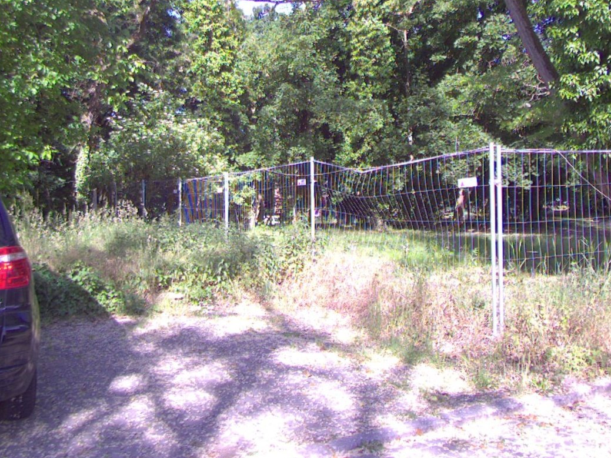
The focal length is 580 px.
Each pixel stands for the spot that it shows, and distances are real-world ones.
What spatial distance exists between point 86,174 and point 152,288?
16075 mm

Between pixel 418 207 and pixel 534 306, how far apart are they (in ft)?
95.1

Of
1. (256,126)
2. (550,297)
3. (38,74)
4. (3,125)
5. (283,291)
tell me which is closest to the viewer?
(550,297)

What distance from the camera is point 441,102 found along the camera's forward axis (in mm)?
25563

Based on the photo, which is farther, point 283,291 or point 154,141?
point 154,141

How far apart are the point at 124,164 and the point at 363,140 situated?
1127 centimetres

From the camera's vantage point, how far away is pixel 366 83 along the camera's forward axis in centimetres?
2689

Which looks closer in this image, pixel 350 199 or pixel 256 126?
pixel 256 126

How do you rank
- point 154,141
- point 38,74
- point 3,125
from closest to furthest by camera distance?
point 38,74
point 3,125
point 154,141

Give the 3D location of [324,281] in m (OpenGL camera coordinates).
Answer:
(0.25, -0.72, -8.31)

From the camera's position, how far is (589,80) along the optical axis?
7.67 metres

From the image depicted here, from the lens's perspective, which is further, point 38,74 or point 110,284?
point 38,74

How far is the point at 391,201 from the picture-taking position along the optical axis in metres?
32.2

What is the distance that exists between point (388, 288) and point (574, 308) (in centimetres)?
177

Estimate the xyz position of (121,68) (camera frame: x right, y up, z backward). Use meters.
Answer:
(-3.88, 3.24, -11.69)

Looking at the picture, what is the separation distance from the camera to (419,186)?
34.9 metres

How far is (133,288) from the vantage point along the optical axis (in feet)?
25.5

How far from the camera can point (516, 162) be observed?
949 inches

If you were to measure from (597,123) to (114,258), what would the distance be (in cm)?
664

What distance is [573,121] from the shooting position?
8.05 metres

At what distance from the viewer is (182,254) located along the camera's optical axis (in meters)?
8.36

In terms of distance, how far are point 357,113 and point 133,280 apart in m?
21.0

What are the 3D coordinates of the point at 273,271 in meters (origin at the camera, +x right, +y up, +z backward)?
(-0.50, -0.60, -8.64)
